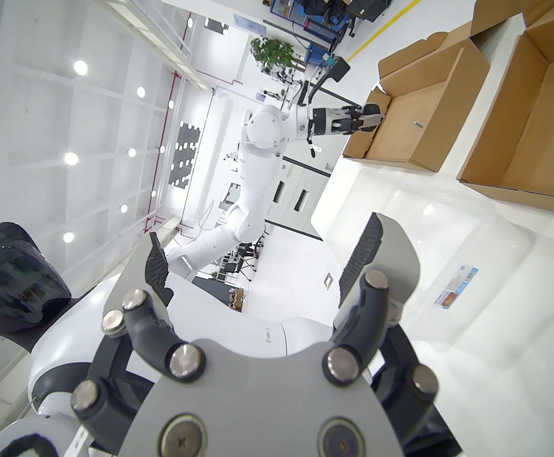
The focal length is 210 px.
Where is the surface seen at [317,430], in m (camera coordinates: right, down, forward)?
(0.012, 0.048, 0.045)

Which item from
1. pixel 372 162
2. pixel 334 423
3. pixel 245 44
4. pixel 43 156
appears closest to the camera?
pixel 334 423

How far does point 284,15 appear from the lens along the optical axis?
3.695m

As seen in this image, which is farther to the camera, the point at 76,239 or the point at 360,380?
the point at 76,239

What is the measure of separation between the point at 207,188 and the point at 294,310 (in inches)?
178.20

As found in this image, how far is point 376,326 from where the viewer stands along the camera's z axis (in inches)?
2.46

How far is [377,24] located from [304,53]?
75.47 inches

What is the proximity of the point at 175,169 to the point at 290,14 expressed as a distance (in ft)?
14.660

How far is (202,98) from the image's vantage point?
526.1 cm

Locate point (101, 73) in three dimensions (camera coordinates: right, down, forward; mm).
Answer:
(-2706, -2452, 3212)

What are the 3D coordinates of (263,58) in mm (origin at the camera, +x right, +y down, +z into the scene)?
(-80, -3632, 4429)

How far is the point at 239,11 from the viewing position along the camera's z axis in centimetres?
364.8

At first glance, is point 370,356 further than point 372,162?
No

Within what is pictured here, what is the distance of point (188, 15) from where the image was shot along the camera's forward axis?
4.339 m

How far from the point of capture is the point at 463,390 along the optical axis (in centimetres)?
23.0

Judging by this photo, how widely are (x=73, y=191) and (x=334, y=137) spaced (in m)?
4.476

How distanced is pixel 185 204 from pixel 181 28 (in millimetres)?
4214

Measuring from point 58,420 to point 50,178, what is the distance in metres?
4.270

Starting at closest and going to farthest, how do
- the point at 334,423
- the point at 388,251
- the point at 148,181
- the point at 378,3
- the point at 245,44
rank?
the point at 334,423, the point at 388,251, the point at 378,3, the point at 245,44, the point at 148,181

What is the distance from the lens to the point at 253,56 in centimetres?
482.2

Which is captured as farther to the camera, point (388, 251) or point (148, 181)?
point (148, 181)

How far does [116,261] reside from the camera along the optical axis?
5271 mm

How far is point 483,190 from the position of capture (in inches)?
9.70
